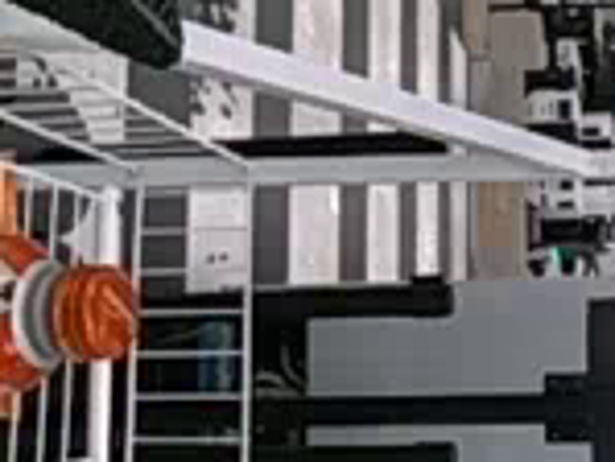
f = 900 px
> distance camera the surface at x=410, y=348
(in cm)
About 228.8 cm.
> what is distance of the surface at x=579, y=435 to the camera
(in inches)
Around 53.3 in.
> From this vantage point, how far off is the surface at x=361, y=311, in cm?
Somewhere near 176.8 cm.
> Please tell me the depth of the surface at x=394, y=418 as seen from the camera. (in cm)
The camera is 143.9 cm from the surface at x=394, y=418.
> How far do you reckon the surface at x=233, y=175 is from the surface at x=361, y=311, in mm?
I'd say 1186 mm.
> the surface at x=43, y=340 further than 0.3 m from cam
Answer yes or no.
Yes
